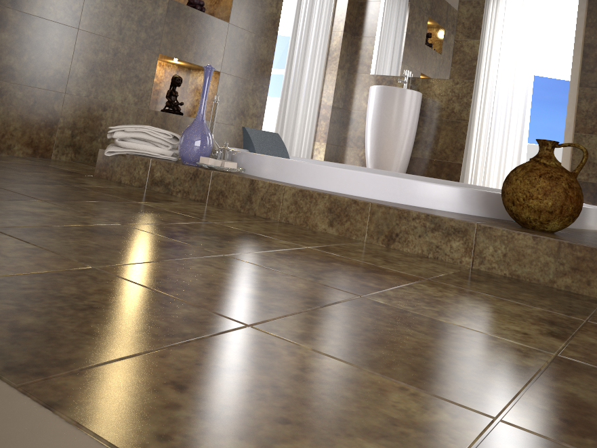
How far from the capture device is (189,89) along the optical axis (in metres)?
4.20

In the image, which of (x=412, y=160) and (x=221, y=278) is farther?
(x=412, y=160)

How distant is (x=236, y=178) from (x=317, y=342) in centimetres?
138

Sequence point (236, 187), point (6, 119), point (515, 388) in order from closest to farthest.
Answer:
point (515, 388) → point (236, 187) → point (6, 119)

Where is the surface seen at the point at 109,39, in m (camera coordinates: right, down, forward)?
(-1.09, -1.04, 3.23)

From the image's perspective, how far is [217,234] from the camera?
156 cm

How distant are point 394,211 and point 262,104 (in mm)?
2892

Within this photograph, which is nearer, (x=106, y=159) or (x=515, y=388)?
(x=515, y=388)

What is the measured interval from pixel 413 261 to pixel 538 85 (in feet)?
63.2

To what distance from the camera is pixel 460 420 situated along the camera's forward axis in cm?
65

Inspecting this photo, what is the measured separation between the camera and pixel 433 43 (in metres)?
5.01

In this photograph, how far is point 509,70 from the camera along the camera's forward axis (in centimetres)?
463

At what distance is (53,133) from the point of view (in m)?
3.11

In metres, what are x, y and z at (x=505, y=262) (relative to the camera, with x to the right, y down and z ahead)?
(0.56, 0.10, 1.64)

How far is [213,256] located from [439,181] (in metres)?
2.59

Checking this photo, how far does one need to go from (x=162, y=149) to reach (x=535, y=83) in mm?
18763

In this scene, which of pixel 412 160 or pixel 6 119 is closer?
pixel 6 119

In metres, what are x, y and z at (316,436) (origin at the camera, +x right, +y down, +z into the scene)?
(0.02, 0.18, 0.57)

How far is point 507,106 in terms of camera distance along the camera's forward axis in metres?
4.65

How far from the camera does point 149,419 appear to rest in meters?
0.55

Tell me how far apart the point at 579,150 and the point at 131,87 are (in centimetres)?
331

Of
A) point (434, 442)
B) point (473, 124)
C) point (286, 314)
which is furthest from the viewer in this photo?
point (473, 124)

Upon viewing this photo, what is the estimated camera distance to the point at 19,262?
0.98 meters
